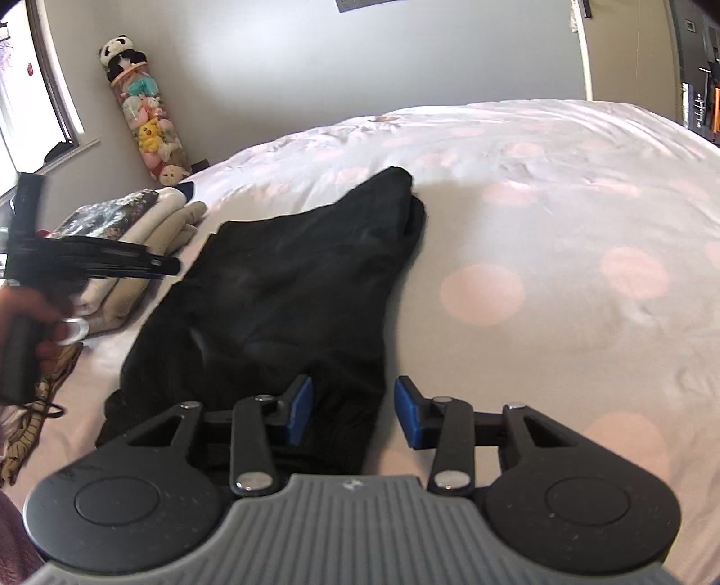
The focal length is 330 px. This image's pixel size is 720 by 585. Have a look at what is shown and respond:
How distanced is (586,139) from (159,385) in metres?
0.746

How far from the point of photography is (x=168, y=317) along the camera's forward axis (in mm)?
316

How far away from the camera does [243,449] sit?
68 millimetres

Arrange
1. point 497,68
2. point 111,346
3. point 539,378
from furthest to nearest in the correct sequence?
point 497,68
point 111,346
point 539,378

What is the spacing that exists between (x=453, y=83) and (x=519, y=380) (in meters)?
1.748

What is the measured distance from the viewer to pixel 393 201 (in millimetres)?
361

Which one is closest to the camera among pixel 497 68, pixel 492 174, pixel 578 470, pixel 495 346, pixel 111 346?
pixel 578 470

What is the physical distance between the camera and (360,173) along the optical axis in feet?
1.848

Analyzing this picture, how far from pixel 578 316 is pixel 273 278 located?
0.285 metres

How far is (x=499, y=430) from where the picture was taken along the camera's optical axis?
0.084 m

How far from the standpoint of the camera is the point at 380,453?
195 mm

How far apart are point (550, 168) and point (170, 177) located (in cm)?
212.1

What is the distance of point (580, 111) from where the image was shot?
630 mm

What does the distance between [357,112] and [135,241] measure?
5.118ft

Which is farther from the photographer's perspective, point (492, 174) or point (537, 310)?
point (492, 174)

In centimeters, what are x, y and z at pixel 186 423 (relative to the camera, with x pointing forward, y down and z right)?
(7.6, 3.1, -4.4)

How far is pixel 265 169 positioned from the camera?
772 millimetres

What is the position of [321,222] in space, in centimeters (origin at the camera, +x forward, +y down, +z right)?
(39.8, -9.8, -4.2)

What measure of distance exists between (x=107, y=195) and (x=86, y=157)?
0.286 metres

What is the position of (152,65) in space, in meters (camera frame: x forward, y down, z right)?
(1.449, -1.520, -1.302)

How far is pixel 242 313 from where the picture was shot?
1.017ft

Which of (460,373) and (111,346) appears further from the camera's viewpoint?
(111,346)

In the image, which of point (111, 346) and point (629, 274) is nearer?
point (629, 274)
